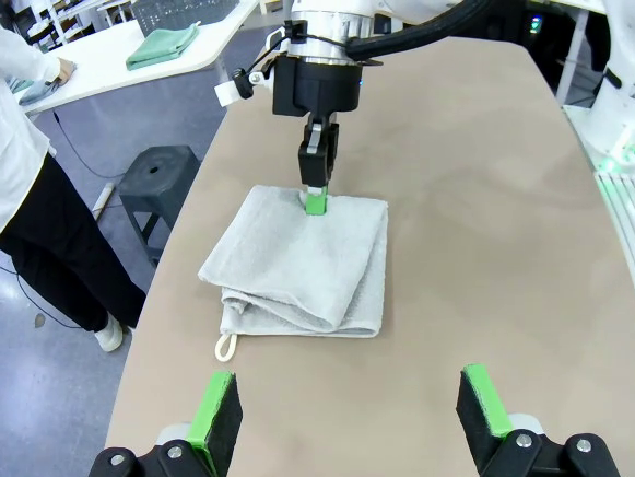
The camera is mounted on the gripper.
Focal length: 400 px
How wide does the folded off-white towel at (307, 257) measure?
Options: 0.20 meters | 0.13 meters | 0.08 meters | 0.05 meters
0.20 meters
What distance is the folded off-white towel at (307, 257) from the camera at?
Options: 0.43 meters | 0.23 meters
0.43 meters
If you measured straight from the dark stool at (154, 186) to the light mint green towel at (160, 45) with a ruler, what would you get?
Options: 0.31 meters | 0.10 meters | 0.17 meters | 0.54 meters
0.54 meters
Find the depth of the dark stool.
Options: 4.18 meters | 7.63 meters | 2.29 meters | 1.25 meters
1.25 meters
